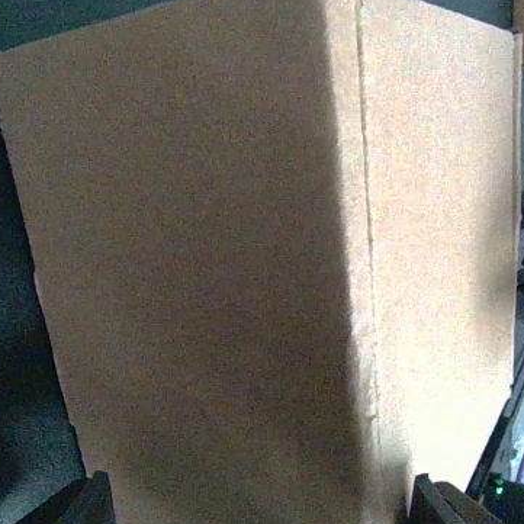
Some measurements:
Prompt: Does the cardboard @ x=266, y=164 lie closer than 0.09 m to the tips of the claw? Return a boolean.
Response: True

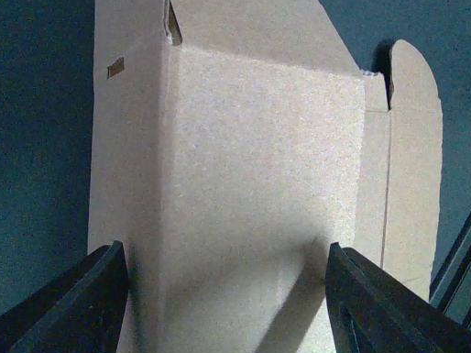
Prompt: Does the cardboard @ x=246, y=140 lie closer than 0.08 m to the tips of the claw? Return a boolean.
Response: True

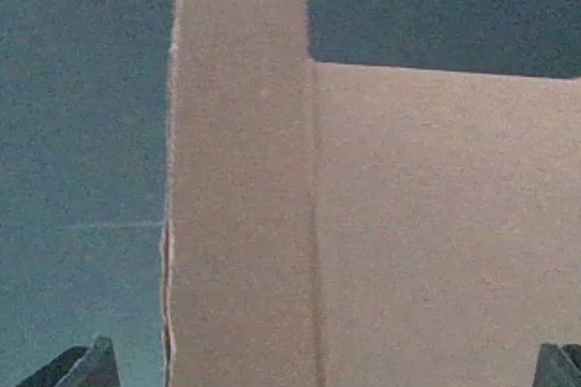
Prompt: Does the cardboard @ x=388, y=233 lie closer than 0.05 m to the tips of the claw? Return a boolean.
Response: False

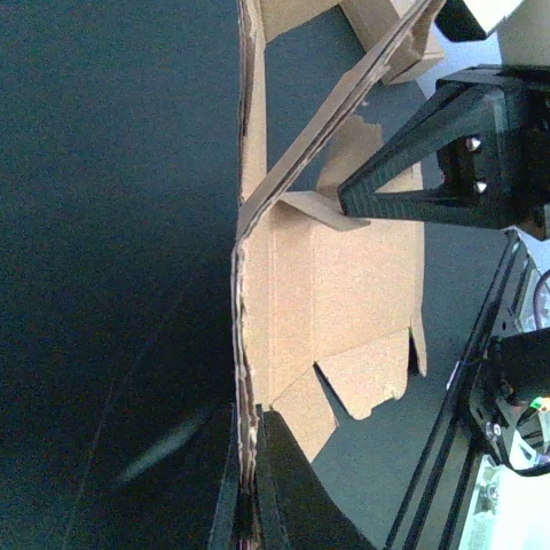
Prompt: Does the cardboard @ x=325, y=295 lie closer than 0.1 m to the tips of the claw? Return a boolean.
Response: False

